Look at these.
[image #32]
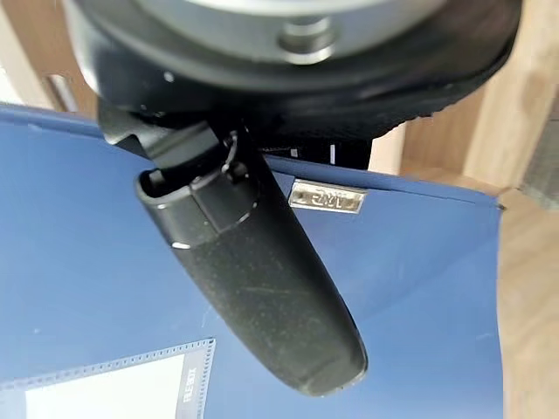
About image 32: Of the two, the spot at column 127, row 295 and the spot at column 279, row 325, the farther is the spot at column 127, row 295.
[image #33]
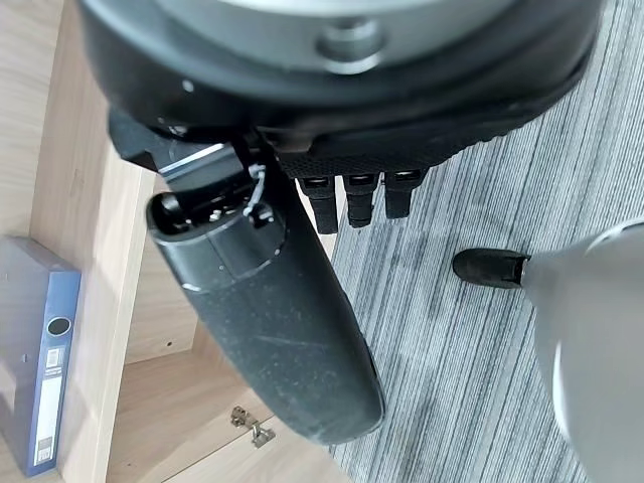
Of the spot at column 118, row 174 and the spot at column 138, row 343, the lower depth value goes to the spot at column 118, row 174.
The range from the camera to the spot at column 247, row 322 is 6.3 centimetres.
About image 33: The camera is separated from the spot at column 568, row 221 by 50.4 centimetres.
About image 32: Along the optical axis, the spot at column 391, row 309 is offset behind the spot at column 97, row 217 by 5.3 centimetres.
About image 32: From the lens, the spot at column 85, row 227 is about 9.2 centimetres away.
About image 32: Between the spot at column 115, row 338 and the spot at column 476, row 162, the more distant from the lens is the spot at column 476, row 162.
